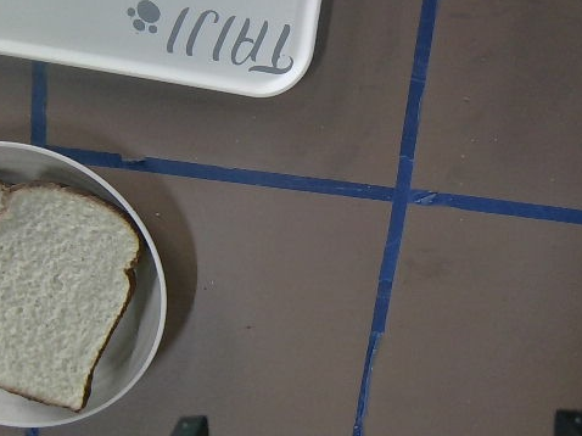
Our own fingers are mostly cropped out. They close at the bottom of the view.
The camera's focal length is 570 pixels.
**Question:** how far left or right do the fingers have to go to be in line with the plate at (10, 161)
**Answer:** 0.223 m to the left

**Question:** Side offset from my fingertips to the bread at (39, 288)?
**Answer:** 0.201 m to the left

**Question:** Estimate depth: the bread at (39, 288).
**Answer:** 0.359 m

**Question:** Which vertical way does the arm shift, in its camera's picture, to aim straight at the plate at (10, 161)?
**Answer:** up

